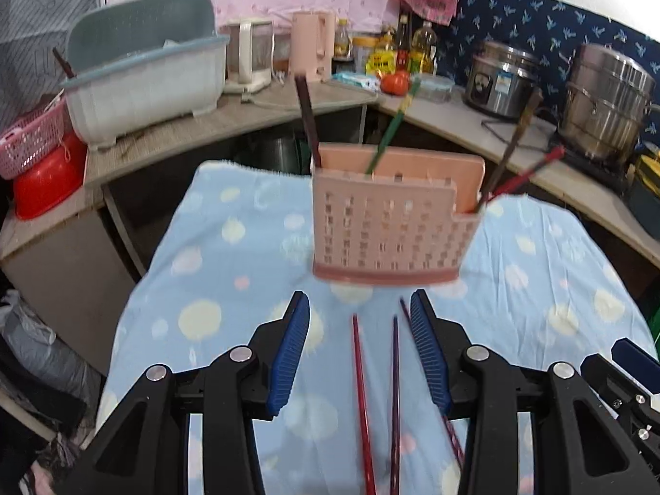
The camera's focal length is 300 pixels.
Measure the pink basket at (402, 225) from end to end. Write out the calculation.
Physical size ≈ 16.0 cm
Edges: (388, 285), (401, 148)
Size in the image = √((401 − 388)² + (285 − 148)²) = 138 px
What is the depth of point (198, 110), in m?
0.594
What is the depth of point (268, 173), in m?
0.489
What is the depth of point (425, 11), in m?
1.077
